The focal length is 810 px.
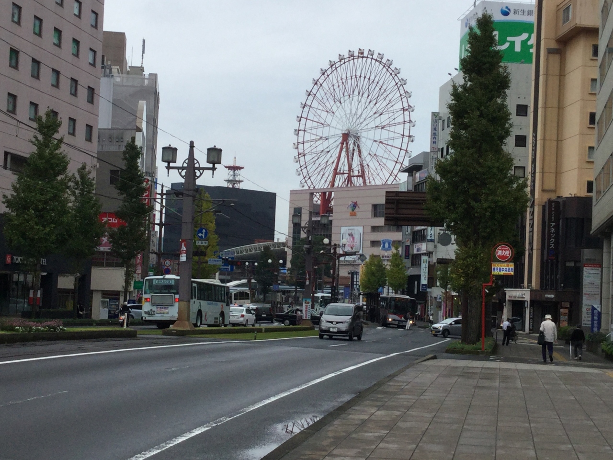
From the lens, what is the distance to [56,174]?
1544 inches

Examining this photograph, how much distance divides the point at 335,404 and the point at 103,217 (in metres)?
55.7

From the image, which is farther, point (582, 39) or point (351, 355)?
point (582, 39)

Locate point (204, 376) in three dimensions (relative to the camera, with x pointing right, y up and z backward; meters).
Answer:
(-2.08, -2.98, -16.47)

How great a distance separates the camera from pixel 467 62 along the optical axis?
35.1 meters

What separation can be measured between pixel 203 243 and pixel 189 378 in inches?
1170

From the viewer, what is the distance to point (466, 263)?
109ft

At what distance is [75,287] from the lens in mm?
51688

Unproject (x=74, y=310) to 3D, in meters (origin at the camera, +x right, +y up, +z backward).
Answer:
(-15.10, -5.26, -52.72)

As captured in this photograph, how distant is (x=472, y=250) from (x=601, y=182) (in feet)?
33.2

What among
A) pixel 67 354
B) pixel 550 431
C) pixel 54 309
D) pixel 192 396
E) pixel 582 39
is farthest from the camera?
pixel 582 39

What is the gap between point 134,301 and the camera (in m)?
69.3

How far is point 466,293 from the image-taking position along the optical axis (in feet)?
113

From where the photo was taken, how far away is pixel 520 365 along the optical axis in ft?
81.9

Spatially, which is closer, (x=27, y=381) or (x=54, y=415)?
(x=54, y=415)

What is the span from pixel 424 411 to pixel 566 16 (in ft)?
219

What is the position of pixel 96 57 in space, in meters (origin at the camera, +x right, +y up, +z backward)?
(-16.58, 13.56, -63.69)

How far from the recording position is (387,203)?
4025 centimetres

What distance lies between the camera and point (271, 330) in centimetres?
4562

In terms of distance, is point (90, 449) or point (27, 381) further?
point (27, 381)

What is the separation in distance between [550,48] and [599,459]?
227ft

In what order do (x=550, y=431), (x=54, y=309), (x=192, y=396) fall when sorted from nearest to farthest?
(x=550, y=431), (x=192, y=396), (x=54, y=309)

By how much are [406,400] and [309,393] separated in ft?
7.22
